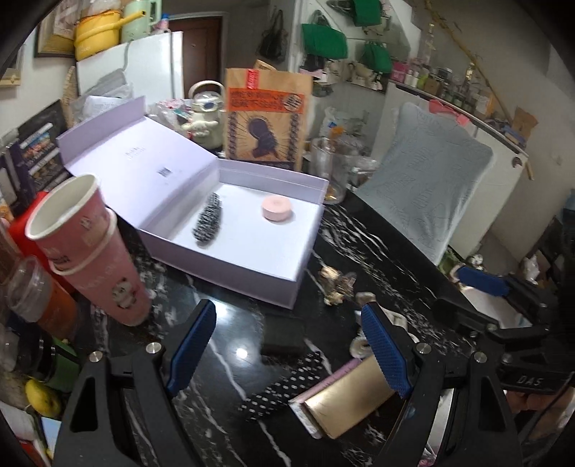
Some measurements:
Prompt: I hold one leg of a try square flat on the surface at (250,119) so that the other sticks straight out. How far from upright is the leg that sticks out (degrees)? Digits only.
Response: 87

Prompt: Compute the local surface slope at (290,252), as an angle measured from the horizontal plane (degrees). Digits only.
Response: 2

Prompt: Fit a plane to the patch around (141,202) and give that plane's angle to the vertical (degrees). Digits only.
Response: 64

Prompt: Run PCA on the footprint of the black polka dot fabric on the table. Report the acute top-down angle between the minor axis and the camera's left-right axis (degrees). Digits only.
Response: 44

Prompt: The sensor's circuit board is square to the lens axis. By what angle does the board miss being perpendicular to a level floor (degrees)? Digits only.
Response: 44

